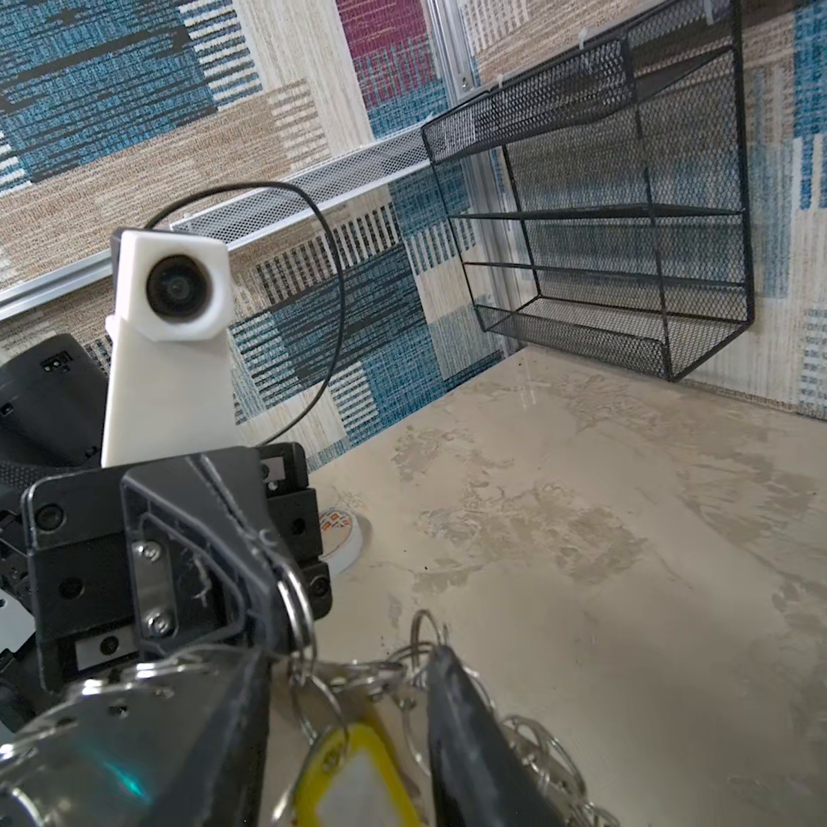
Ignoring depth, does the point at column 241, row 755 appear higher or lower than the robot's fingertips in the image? lower
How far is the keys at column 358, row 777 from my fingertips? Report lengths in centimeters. 2.0
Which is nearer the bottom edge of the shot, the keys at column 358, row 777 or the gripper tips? the keys at column 358, row 777
